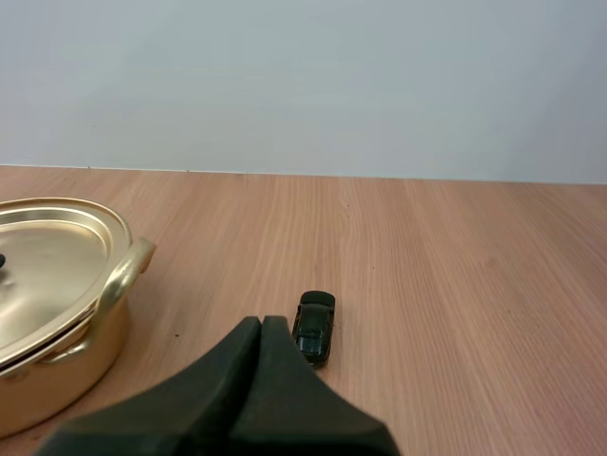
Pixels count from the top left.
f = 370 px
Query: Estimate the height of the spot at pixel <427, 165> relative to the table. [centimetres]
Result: Relative to the table, the height of the spot at pixel <427, 165> is 2.0 centimetres.
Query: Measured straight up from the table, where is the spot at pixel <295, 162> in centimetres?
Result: The spot at pixel <295, 162> is 1.8 centimetres above the table.
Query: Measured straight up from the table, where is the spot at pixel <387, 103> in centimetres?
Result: Relative to the table, the height of the spot at pixel <387, 103> is 9.7 centimetres.
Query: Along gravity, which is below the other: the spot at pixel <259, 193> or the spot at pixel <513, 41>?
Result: The one that's lower is the spot at pixel <259, 193>.
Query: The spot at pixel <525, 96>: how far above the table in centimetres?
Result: The spot at pixel <525, 96> is 10.9 centimetres above the table.
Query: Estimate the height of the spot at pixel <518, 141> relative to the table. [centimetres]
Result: The spot at pixel <518, 141> is 5.5 centimetres above the table.
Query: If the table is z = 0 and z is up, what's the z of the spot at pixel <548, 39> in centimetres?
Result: Measured up from the table, the spot at pixel <548, 39> is at 16.7 centimetres.
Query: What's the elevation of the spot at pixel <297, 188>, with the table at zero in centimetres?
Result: The spot at pixel <297, 188> is 0.0 centimetres above the table.
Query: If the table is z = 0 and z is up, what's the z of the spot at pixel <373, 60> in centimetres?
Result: Relative to the table, the height of the spot at pixel <373, 60> is 14.3 centimetres.
